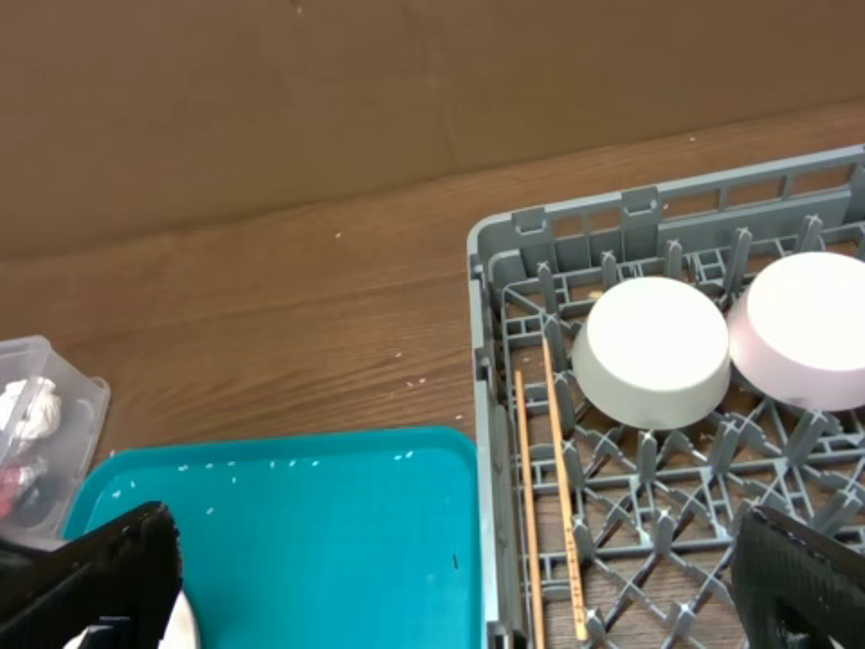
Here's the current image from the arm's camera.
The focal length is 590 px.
Is the white bowl at (649,352) left or right of the robot hand?
Right
How much left-right adjustment before the fingers are lined up with the teal tray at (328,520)? Use inches. Roughly is fine.
Left 4 inches
At what distance from the camera does the white bowl at (649,352) appear? Use inches. Roughly is fine.
About 16 inches
5.6 inches forward along the gripper axis — would that still leave it short of the teal tray? Yes or no?
Yes
